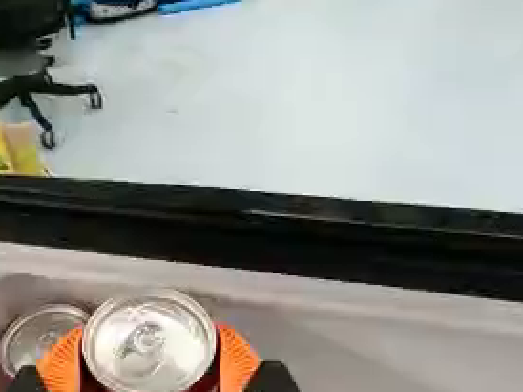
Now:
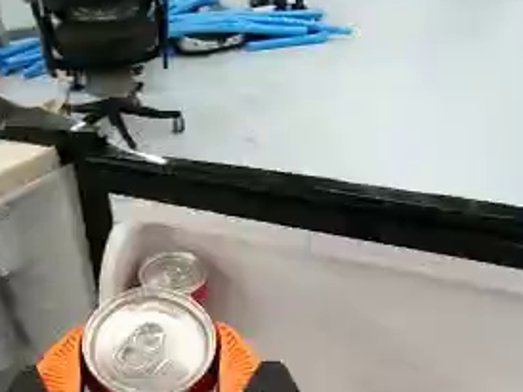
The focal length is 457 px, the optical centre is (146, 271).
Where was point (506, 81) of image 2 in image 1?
[415, 29]
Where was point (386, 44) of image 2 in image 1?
[298, 0]
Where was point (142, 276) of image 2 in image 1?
[4, 352]
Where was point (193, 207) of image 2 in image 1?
[64, 246]
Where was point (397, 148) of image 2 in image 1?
[320, 106]
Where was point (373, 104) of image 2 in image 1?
[291, 62]
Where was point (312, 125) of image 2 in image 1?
[233, 89]
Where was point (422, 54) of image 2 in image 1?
[334, 7]
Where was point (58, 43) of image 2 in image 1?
out of view
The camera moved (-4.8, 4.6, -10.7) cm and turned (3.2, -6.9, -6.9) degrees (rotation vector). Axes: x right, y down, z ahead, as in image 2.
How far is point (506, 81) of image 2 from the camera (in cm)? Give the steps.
In image 1: (415, 29)
Lens distortion: small
Without the rotation = (415, 29) rotated by (-3.2, 6.9, 6.9) degrees = (515, 81)
Shift in x = 515 - 506 = 9 px, too small to triangulate
Estimated depth: about 254.7 cm
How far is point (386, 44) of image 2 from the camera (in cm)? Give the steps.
In image 1: (298, 0)
Lens distortion: small
Without the rotation = (298, 0) rotated by (-3.2, 6.9, 6.9) degrees = (387, 44)
Shift in x = 387 - 386 = 1 px, too small to triangulate
Estimated depth: about 313.6 cm
